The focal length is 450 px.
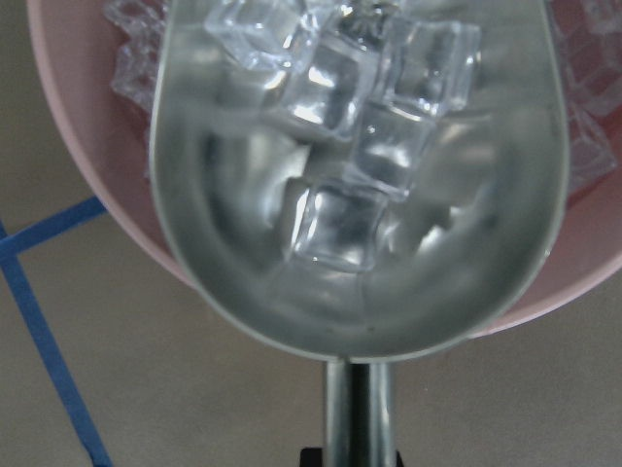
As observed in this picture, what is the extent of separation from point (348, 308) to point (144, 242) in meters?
0.061

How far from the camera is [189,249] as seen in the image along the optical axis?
4.56 inches

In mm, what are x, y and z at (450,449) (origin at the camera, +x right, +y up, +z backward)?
(68, -106, -220)

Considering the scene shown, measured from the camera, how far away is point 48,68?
13.3cm

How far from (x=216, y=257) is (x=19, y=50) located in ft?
0.603

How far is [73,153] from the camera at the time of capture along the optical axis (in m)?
0.132

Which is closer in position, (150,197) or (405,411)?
(150,197)

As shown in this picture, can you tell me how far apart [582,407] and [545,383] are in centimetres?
2.2

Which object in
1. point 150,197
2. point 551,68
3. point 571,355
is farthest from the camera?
point 571,355

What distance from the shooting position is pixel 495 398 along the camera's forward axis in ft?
0.718

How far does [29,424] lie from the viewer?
0.225 m

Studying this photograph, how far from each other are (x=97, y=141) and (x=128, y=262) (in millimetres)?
94

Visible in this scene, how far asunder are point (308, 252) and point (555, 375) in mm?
164

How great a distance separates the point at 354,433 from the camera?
0.350 ft

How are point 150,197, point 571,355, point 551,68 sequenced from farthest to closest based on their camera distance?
1. point 571,355
2. point 150,197
3. point 551,68

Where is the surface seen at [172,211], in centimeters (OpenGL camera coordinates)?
(-3.6, 0.5, -11.6)

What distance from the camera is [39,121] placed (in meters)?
0.221

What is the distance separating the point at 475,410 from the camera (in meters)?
0.219

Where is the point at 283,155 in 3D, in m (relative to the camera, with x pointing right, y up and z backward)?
(-0.009, 0.023, -0.132)

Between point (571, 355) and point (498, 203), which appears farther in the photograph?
point (571, 355)

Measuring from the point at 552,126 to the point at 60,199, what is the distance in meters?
0.214

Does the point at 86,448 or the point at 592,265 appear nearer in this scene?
the point at 592,265

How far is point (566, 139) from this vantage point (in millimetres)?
111
